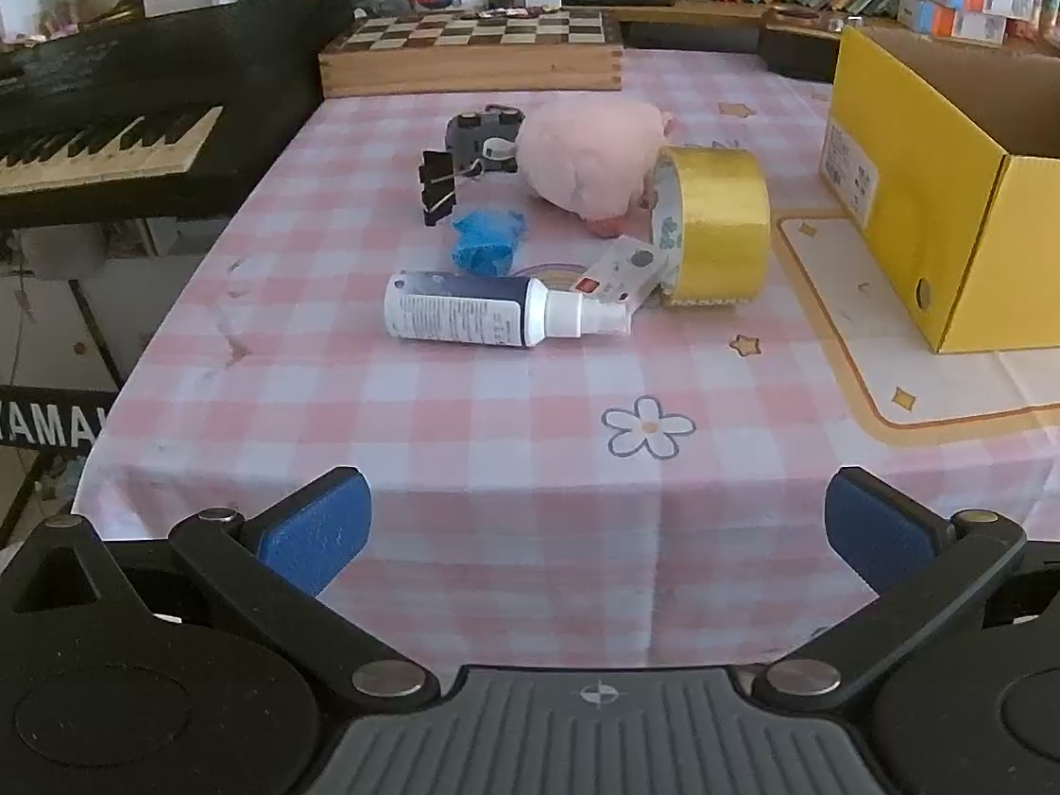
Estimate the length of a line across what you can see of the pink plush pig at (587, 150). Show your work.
Physical span ≈ 7.6 cm
Endpoints: (569, 210), (605, 95)
Span in pixels = √((605 − 569)² + (210 − 95)²) = 121 px
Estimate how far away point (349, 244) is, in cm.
42.2
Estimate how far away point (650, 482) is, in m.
0.28
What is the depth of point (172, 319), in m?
0.36
